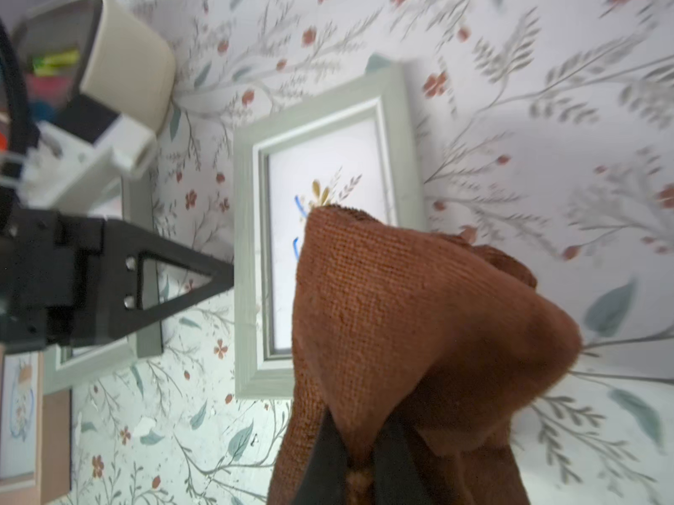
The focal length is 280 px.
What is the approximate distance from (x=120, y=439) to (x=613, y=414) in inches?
14.89

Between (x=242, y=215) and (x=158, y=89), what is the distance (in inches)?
6.91

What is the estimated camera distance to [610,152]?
140 mm

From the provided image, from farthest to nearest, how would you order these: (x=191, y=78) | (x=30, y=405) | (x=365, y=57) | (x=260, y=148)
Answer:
(x=30, y=405) > (x=191, y=78) > (x=260, y=148) > (x=365, y=57)

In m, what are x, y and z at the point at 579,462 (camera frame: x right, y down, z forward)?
(0.120, 0.096, 0.131)

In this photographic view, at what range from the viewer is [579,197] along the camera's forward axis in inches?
5.67

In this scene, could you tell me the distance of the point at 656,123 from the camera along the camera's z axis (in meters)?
0.133

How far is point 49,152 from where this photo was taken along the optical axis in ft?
0.615

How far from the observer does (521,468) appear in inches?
5.58

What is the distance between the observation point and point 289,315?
0.217 meters

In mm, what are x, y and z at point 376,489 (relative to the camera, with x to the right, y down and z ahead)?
(9, 48, 62)

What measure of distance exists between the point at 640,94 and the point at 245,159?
27.1cm

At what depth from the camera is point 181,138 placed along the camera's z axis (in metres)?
0.306

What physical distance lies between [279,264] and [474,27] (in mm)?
210

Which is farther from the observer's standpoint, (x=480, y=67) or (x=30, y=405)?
(x=30, y=405)

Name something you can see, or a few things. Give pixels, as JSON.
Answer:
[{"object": "cloth", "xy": [396, 306]}]

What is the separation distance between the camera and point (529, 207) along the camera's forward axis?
6.09 inches

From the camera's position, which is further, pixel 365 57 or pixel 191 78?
pixel 191 78
